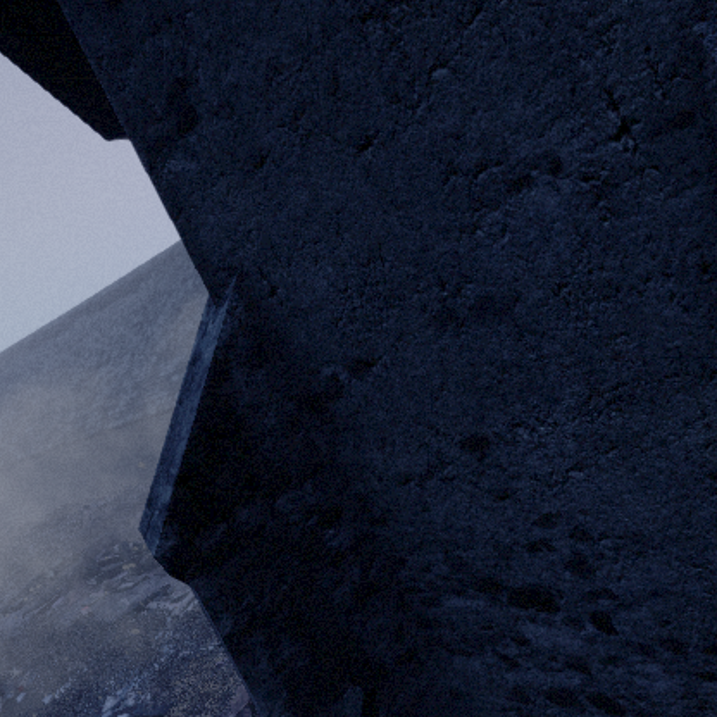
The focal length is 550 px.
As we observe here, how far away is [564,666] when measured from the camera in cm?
295

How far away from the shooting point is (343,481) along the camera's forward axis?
3305 millimetres

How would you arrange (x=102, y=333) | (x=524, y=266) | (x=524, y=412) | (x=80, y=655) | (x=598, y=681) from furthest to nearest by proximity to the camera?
1. (x=102, y=333)
2. (x=80, y=655)
3. (x=598, y=681)
4. (x=524, y=412)
5. (x=524, y=266)

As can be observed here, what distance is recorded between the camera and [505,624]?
307 centimetres

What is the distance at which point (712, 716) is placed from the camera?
2.57m

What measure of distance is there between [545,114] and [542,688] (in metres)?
3.12

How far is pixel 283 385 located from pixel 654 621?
2.33 metres

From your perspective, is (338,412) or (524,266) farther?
(338,412)

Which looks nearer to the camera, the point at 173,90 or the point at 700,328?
the point at 700,328

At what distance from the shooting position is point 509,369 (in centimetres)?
251

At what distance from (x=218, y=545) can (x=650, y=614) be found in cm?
227

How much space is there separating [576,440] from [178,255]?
88.9 ft

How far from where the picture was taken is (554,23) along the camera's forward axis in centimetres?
201

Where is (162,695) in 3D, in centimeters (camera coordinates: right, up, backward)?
(-302, -523, -810)

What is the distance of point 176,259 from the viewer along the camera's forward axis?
27.4 meters

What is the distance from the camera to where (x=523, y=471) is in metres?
2.65

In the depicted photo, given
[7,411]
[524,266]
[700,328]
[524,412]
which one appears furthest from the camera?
[7,411]

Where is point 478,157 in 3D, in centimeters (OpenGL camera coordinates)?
(48, 77, -228)

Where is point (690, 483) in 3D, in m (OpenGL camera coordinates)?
(1.45, -0.55, -2.25)

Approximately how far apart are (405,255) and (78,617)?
1456 centimetres

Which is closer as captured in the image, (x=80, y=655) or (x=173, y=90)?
(x=173, y=90)

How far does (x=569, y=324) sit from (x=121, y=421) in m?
24.5

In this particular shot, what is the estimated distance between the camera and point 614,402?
2.31 m
